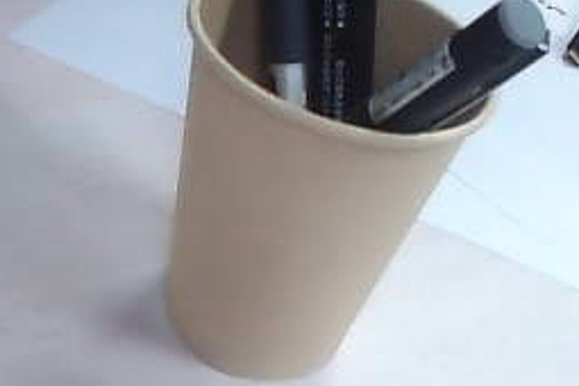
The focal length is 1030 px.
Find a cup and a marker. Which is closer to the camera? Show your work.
Cup: pixel (298, 205), depth ~ 22.1 cm
Marker: pixel (507, 37), depth ~ 20.0 cm
Compare the depths: 20.0 < 22.1
Closer: marker
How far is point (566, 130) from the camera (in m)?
0.423
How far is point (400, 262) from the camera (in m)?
0.329
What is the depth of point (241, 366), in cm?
26.7
